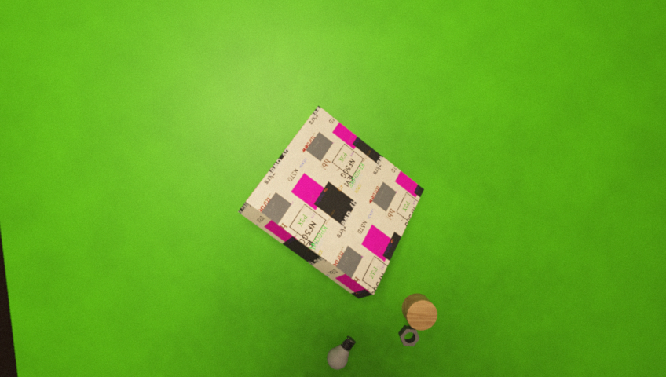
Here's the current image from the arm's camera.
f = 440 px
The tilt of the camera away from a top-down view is 8 deg.
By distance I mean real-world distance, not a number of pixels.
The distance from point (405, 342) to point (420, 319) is 3.5 centimeters.
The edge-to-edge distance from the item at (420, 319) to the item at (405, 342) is 0.5 centimeters.
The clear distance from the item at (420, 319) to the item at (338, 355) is 6.0 centimeters.
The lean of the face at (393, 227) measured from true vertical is 57 deg.
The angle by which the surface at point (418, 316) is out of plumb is 90 deg.
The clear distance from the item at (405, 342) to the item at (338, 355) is 5.0 centimeters.
